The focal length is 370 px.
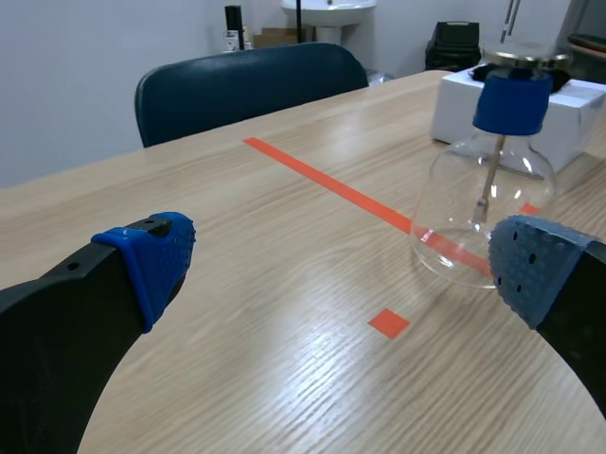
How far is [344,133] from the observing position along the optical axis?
0.513 m

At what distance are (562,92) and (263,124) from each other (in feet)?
1.206

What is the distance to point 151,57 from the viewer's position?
1.365 metres

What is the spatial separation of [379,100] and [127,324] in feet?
2.046

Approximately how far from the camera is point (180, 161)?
444mm

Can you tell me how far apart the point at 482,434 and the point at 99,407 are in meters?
0.202

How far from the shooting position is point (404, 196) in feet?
1.240

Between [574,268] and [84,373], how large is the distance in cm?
10.5

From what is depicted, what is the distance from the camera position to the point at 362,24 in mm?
2173

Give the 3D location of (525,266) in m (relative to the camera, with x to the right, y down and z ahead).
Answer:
(0.055, 0.008, 0.093)

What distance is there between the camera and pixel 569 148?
1.311ft

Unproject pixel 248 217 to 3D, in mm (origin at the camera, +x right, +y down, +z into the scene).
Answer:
(-54, -16, 349)

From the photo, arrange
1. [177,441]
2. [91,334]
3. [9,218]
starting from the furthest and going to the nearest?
1. [9,218]
2. [177,441]
3. [91,334]

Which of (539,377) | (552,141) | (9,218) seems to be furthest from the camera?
(552,141)

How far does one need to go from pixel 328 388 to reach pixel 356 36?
7.847 feet

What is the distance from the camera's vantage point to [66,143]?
4.091 feet

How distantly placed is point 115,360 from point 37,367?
0.022 meters

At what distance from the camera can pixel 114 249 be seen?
0.081 meters

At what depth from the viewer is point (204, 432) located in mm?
189

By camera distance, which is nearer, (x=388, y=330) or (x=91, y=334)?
(x=91, y=334)

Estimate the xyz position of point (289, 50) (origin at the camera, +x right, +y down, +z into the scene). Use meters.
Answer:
(-0.029, -0.310, 0.626)

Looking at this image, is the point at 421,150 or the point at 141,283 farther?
the point at 421,150

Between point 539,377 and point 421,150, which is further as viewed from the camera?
point 421,150
